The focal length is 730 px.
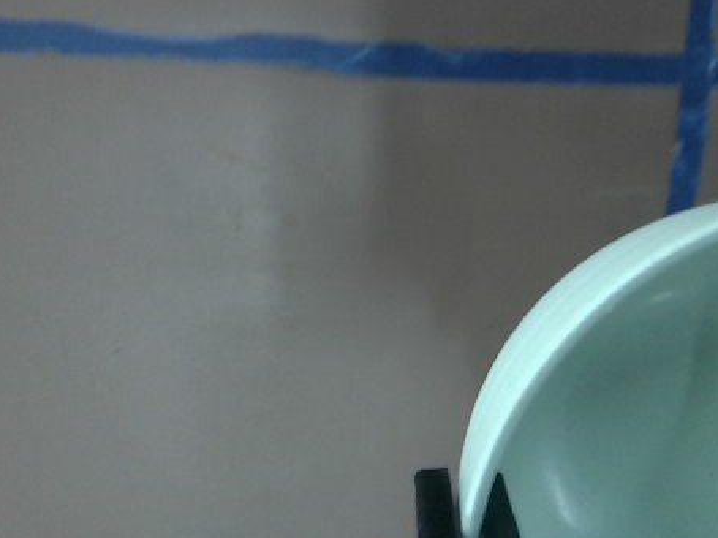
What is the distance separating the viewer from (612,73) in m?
0.22

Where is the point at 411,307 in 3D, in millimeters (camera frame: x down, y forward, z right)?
(12, 235, 17)

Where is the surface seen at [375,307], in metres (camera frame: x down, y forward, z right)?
(0.012, 0.236, 0.005)

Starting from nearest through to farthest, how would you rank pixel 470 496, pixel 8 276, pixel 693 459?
pixel 470 496 < pixel 693 459 < pixel 8 276

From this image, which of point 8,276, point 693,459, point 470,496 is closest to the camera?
point 470,496

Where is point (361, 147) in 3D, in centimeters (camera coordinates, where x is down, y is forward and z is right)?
(-3.7, 22.4, 0.1)

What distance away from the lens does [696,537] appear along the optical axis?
198mm

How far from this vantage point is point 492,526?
0.437 feet

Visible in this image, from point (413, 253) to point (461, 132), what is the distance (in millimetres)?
41

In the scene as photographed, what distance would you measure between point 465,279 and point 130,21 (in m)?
0.13

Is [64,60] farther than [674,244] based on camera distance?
Yes

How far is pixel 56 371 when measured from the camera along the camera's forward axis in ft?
0.79

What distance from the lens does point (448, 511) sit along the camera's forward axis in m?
0.14

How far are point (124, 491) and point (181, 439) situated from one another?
0.088 feet

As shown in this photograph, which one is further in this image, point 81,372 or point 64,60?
point 81,372

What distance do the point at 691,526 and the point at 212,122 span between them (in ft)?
0.59

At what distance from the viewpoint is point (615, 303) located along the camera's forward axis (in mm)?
145

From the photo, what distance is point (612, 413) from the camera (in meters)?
0.20

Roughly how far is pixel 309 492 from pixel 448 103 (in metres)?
0.14

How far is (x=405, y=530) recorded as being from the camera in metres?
0.26

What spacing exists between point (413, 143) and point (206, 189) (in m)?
0.07

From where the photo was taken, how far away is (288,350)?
0.784 ft
